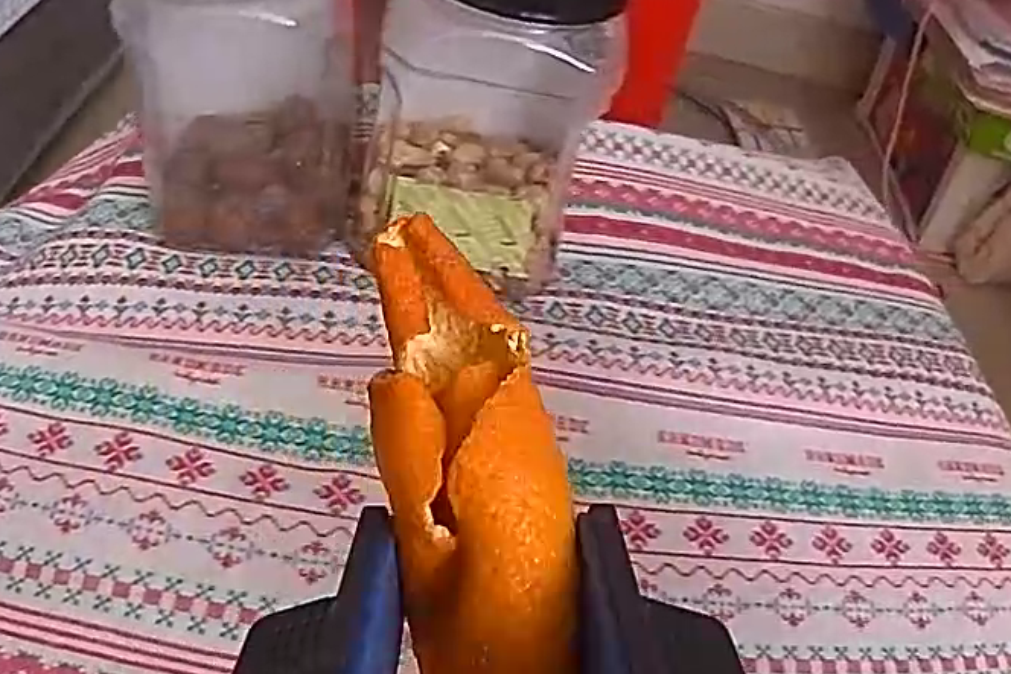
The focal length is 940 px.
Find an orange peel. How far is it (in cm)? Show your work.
Location: (469, 458)
Edge pixels: (396, 531), (571, 497)
Size in the image = sqrt((571 - 396)^2 + (531 - 497)^2) = 178 px
Real size: about 2.1 cm
Distance from the camera = focal length * real size / size in the image = 940 * 2.1 / 178 = 11.1 cm
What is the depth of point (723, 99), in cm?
119.1
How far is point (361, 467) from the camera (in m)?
0.354
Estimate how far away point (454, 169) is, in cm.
40.5
